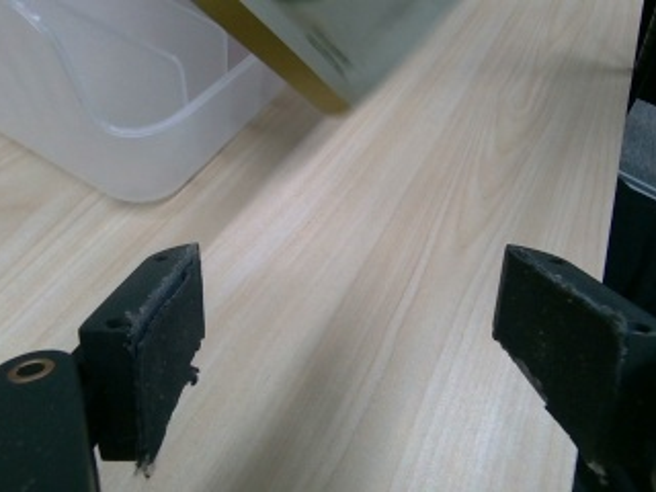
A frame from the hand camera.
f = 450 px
Question: what depth is the point at (261, 294) at
Use millimeters.
Answer: 182

Question: Find the depth of the point at (39, 308). Use millimeters.
Answer: 161

Question: Estimate depth: the point at (585, 427). Use millimeters.
Answer: 75

Question: Give me the range from the camera to the point at (97, 279). Use millimeters.
Answer: 172

